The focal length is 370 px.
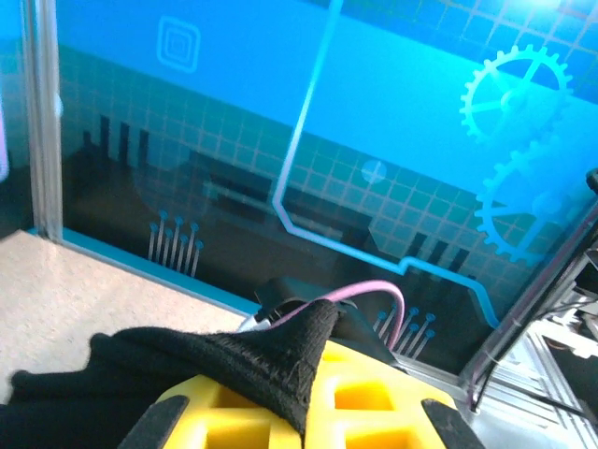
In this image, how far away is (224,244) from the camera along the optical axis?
79.3 cm

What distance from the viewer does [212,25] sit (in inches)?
23.55

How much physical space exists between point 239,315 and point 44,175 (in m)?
0.52

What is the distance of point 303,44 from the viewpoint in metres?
0.58

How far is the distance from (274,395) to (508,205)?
680 mm

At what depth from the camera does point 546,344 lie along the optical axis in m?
1.03

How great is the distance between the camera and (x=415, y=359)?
0.82 meters

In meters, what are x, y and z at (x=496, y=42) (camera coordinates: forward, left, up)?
(0.530, -0.292, 0.267)

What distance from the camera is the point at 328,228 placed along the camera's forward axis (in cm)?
72.3

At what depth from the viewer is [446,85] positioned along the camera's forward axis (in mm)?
568

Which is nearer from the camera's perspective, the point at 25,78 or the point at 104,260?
the point at 25,78

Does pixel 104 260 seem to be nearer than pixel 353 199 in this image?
No

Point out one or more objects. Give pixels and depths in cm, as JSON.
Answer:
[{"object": "black fabric", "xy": [234, 365], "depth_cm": 7.4}]

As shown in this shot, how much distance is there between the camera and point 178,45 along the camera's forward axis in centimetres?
62.4

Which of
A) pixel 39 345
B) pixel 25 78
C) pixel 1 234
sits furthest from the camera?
pixel 1 234

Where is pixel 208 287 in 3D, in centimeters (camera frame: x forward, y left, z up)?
(83.8, 20.8, -14.6)

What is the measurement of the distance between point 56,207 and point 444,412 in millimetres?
961

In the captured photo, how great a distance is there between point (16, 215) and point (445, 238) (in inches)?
34.95
